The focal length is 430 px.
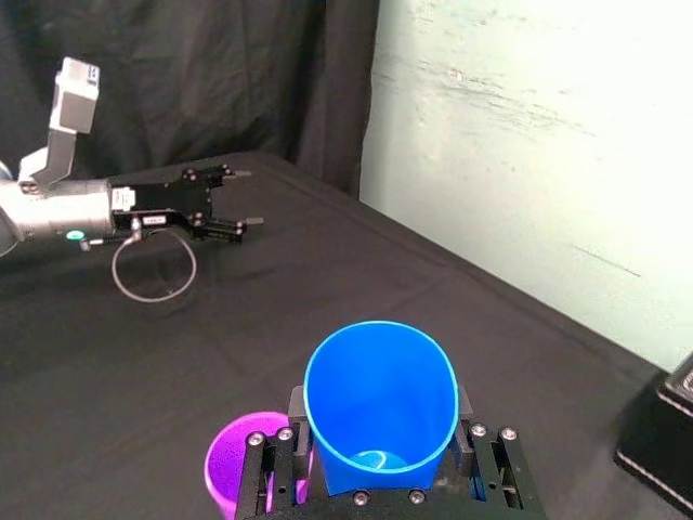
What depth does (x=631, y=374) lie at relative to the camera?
43.1cm

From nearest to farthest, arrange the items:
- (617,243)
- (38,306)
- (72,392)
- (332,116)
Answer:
1. (72,392)
2. (38,306)
3. (617,243)
4. (332,116)

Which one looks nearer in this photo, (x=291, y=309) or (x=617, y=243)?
(x=291, y=309)

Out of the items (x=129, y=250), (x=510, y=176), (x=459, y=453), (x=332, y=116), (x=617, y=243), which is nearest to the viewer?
(x=459, y=453)

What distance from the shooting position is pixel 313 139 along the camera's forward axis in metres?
0.977

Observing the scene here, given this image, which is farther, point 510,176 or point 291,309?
point 510,176

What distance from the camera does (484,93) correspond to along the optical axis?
30.88 inches

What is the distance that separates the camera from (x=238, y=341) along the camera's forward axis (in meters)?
0.449

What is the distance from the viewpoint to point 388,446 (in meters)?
0.206

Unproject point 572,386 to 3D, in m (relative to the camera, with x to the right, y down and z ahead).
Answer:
(0.217, 0.117, 0.414)

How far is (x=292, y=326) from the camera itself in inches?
18.58

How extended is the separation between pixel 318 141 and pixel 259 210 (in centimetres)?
34.9

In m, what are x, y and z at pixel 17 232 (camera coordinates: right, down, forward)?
(-0.309, -0.032, 0.392)

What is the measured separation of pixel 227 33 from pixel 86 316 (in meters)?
0.573

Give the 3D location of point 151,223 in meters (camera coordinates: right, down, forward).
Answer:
(-0.206, -0.045, 0.437)

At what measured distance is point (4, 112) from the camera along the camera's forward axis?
2.218 feet

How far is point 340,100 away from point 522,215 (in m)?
0.440

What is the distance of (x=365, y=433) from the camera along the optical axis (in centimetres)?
20.4

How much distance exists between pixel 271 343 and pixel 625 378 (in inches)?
14.24

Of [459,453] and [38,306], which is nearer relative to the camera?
[459,453]

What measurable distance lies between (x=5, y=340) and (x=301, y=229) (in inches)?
14.96

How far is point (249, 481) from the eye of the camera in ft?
0.461

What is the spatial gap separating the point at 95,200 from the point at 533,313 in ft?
1.599
